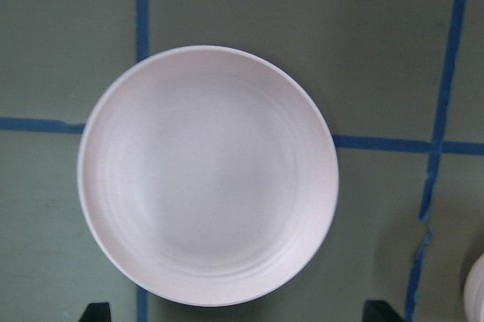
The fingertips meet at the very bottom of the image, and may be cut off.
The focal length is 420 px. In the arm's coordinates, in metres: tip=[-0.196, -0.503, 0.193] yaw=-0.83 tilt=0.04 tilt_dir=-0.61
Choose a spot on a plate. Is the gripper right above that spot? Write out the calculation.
Plate: at (209, 176)
Where the gripper would land: (215, 214)
Offset right in the image ≈ -0.004 m
Offset up in the image ≈ 0.032 m
Image right, in the arm's axes = (cos(yaw), sin(yaw)) = (cos(-0.83), sin(-0.83)) = (0.675, -0.738)
Image up, in the arm's axes = (-sin(yaw), cos(yaw)) = (0.738, 0.675)
Move = offset right · image right + offset up · image up = -0.004 · (0.675, -0.738) + 0.032 · (0.738, 0.675) = (0.021, 0.025) m
New position = tip + move = (-0.196, -0.503) + (0.021, 0.025) = (-0.175, -0.478) m
Distance to move = √(0.021² + 0.025²) = 0.033 m
Lined up (within 0.02 m)? 0.033 ≥ 0.02, so no
